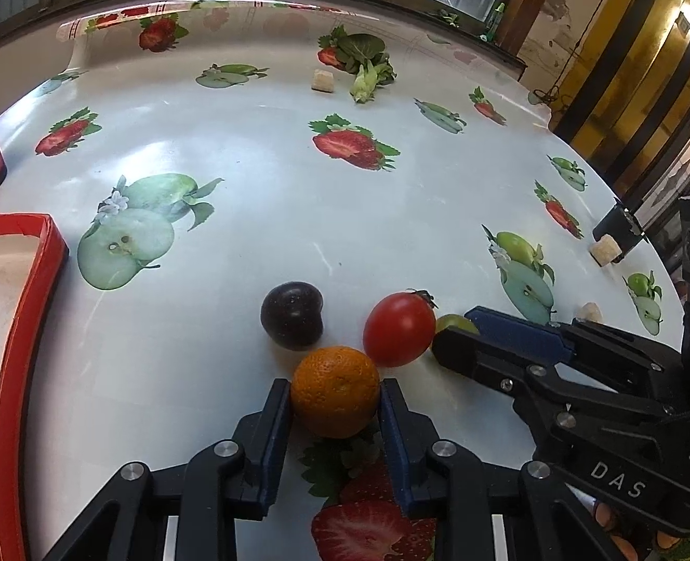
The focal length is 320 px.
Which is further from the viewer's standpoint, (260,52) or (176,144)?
(260,52)

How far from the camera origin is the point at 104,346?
11.1cm

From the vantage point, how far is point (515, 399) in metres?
0.10

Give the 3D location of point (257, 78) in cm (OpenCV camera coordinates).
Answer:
(-9.7, -23.6, 30.8)

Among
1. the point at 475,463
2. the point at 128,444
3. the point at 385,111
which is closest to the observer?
the point at 475,463

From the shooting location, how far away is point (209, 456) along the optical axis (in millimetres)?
68

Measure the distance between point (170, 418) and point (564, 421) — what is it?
0.460 ft

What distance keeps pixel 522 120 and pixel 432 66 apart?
21.8 centimetres

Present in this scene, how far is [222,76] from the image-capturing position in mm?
296

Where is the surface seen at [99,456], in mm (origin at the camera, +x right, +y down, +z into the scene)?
(-98, 68, 85)

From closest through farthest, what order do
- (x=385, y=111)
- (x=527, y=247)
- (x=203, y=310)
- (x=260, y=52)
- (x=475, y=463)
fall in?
(x=475, y=463)
(x=203, y=310)
(x=527, y=247)
(x=385, y=111)
(x=260, y=52)

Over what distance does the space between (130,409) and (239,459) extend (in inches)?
2.67

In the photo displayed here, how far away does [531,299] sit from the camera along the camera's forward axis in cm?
20.6

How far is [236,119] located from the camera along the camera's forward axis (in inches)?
9.40

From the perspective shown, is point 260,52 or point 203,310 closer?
point 203,310

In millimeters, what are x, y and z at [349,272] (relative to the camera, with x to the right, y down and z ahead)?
(3, -4, 171)

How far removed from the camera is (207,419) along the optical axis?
109 mm

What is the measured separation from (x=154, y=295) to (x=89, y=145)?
0.18 m

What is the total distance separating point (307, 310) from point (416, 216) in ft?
0.41

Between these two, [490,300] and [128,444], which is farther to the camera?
[490,300]

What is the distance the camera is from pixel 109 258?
0.14 meters

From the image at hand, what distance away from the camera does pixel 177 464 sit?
95 mm

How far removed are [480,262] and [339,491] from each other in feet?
0.56
